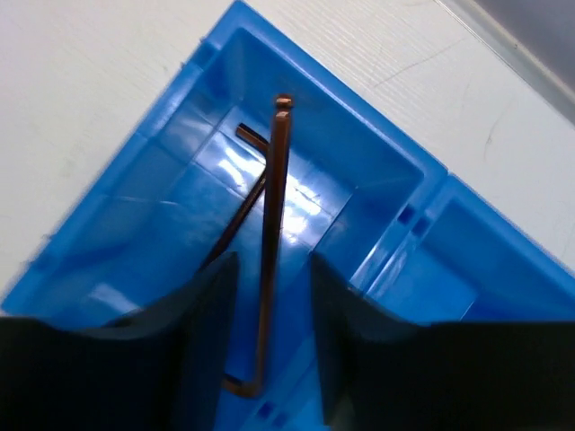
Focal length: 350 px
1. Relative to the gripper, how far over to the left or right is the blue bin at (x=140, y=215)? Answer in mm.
left: 103
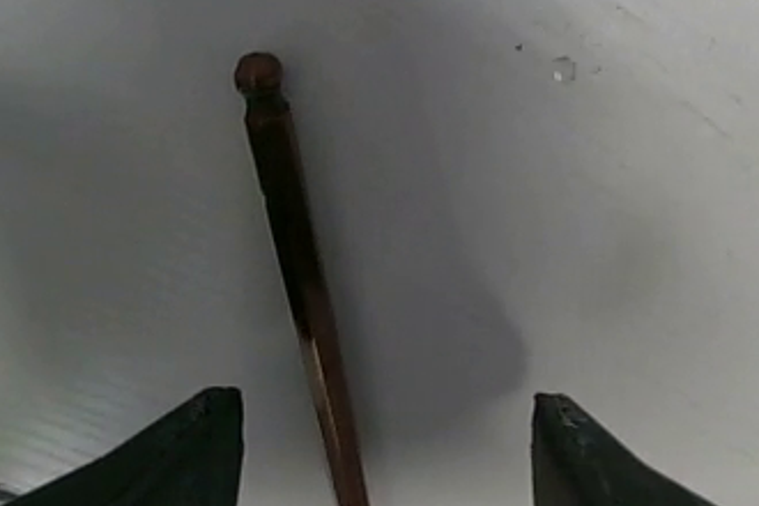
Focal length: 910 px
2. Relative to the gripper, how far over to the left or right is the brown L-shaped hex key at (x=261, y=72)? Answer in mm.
left: 15
